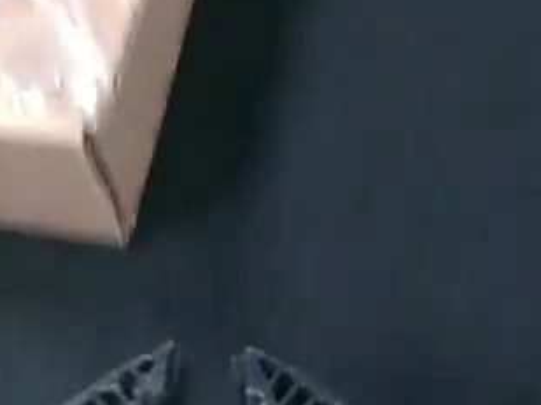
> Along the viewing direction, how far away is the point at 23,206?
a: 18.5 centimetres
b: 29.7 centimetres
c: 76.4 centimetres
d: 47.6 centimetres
a
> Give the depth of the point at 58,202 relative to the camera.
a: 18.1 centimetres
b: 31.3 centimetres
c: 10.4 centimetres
a
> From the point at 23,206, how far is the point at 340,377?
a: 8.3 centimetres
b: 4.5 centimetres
a
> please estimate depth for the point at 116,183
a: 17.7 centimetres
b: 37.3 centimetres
a
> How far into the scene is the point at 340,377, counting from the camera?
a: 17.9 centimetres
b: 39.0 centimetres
a
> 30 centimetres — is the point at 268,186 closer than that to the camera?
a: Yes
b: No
a
